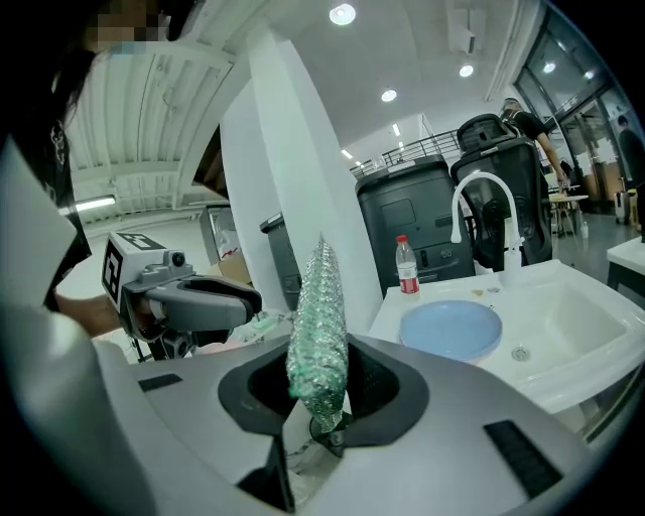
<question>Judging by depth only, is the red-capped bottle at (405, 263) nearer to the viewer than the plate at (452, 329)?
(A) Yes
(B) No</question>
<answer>(B)</answer>
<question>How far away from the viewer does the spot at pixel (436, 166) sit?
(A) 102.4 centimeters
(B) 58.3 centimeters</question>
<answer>(B)</answer>
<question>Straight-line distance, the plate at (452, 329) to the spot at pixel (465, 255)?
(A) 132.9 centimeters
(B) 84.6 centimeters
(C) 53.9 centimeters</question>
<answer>(C)</answer>
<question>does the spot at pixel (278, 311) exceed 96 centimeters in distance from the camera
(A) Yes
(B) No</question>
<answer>(B)</answer>
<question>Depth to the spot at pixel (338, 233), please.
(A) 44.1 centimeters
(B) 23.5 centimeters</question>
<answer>(A)</answer>
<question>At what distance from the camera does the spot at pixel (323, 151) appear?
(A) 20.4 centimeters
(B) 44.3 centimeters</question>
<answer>(B)</answer>
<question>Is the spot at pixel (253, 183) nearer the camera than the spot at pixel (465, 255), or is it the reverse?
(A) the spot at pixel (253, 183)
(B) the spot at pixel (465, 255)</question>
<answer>(B)</answer>
